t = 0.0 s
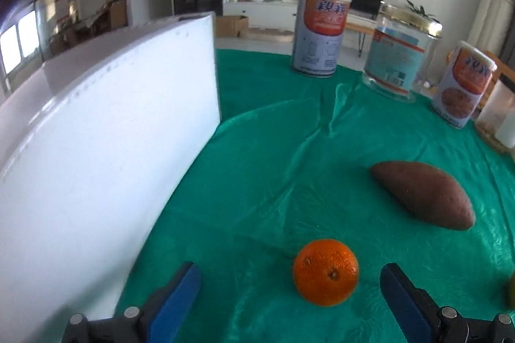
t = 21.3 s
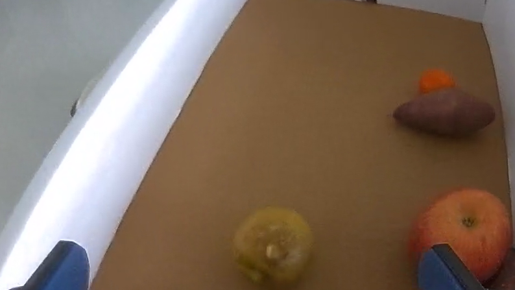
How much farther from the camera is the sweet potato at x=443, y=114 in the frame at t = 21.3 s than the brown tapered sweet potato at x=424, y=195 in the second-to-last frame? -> 143 mm.
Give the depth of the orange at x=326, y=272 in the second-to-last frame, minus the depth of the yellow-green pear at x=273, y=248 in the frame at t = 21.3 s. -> -109 mm.
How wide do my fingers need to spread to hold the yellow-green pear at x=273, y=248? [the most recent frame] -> 44 mm.
